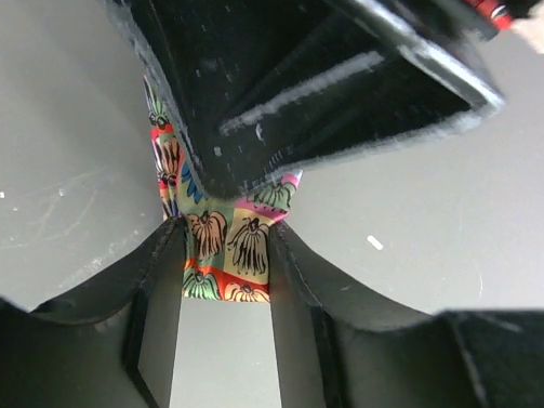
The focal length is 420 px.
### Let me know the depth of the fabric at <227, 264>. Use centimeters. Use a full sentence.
The fabric at <227, 264> appears at a camera distance of 13.6 centimeters.

